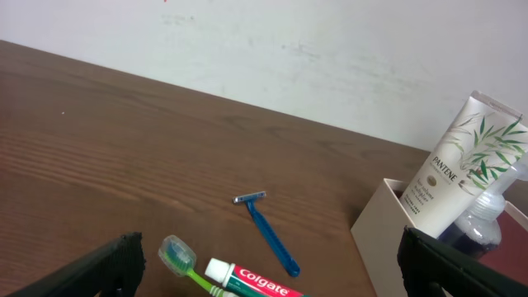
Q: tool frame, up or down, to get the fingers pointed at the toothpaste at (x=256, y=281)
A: down
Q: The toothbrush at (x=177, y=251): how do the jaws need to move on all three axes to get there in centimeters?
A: 8.2cm left / 12.3cm down / 11.1cm forward
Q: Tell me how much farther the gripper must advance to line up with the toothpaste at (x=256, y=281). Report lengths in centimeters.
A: approximately 9.5cm
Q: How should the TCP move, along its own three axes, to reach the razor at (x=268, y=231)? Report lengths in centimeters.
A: 0.3cm right / 15.3cm down / 16.9cm forward
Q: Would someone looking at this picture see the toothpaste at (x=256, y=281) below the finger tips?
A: yes
